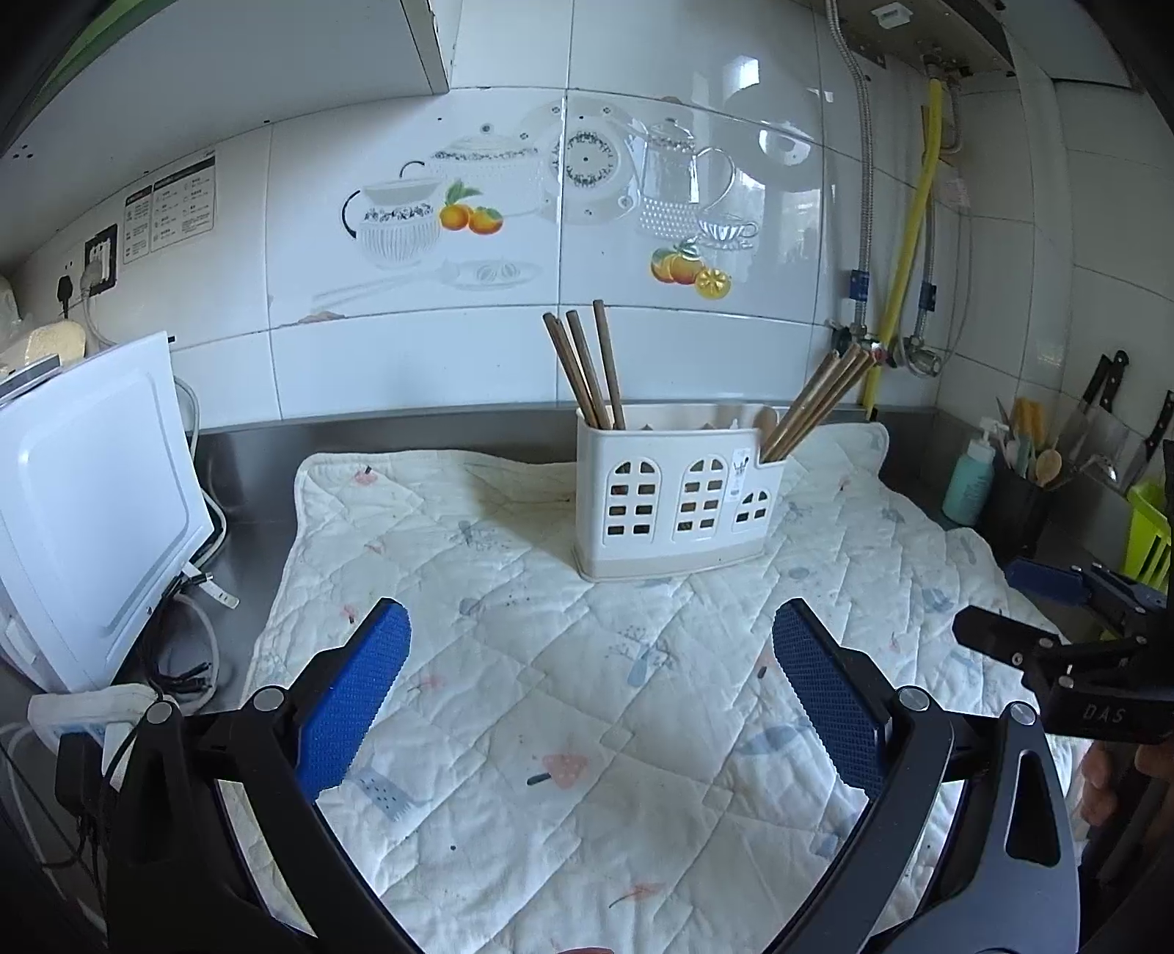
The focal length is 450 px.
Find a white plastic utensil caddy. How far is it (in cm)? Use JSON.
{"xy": [682, 494], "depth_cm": 37.4}
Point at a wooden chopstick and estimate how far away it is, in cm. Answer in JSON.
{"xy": [572, 316], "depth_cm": 28.1}
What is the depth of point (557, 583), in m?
0.392
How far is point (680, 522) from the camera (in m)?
0.388
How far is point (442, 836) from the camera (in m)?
0.177
